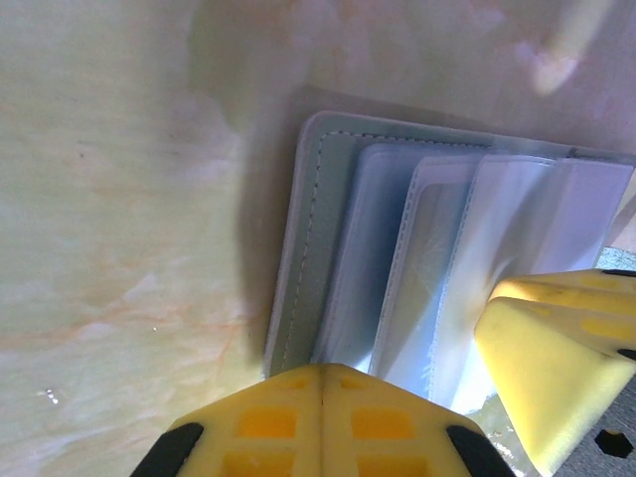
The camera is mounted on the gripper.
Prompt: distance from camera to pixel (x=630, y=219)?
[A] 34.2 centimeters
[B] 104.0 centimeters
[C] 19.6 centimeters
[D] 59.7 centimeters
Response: [C]

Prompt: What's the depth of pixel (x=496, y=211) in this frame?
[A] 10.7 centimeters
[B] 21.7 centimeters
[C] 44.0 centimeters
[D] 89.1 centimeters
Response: [A]

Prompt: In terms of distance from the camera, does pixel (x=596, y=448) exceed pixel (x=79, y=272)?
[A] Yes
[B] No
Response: [A]

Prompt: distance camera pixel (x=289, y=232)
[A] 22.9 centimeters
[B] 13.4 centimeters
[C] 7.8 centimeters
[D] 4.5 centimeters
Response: [C]

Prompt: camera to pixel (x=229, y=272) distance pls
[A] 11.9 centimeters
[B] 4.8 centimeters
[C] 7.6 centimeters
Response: [C]

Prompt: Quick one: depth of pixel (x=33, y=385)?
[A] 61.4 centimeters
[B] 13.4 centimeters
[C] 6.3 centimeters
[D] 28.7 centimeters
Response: [C]

